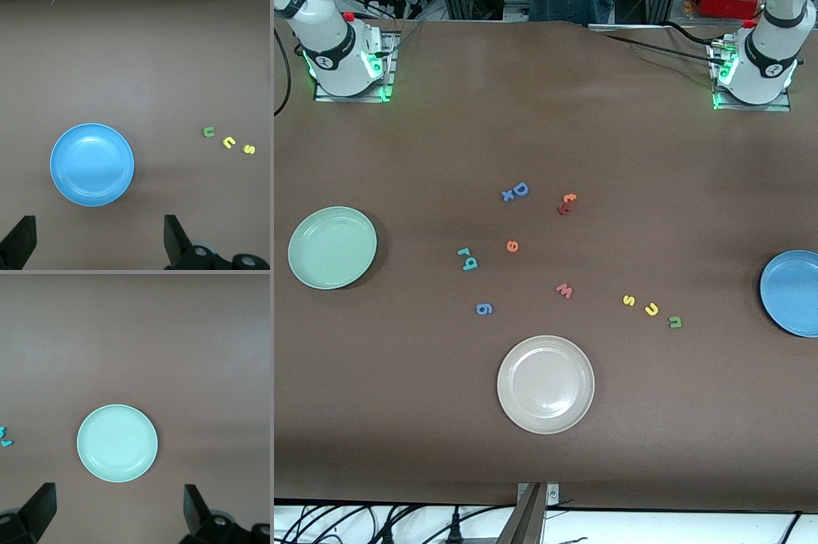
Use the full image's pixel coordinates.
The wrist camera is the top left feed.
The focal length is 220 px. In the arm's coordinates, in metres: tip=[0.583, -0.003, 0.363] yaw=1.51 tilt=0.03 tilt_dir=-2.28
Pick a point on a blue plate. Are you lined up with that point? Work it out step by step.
Blue plate: pixel (92, 164)
Going straight down, the gripper lands at: (114, 152)
Gap right in the image ~ -0.053 m
Gap up in the image ~ -0.027 m
Image right, in the arm's axes = (cos(yaw), sin(yaw)) = (cos(1.51), sin(1.51)) = (0.061, 0.998)
Image up, in the arm's axes = (-sin(yaw), cos(yaw)) = (-0.998, 0.061)
Move = gap right * image right + gap up * image up = -0.053 * (0.061, 0.998) + (-0.027) * (-0.998, 0.061) = (0.024, -0.055) m
New position = tip + move = (0.583, -0.003) + (0.024, -0.055) = (0.607, -0.058) m
Distance to move = sqrt(0.024**2 + (-0.055)**2) = 0.060 m
Lined up (within 0.02 m)? 0.060 >= 0.02, so no
